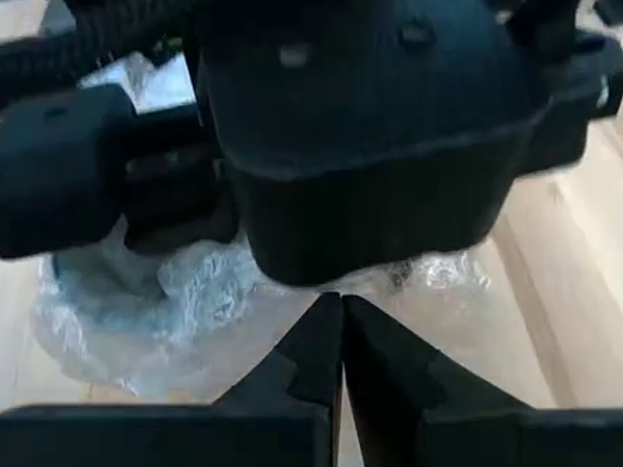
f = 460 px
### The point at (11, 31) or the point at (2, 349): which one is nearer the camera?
point at (2, 349)

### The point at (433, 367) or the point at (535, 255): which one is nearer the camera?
point at (433, 367)

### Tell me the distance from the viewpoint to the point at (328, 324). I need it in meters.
0.086

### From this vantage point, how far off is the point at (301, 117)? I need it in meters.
0.073

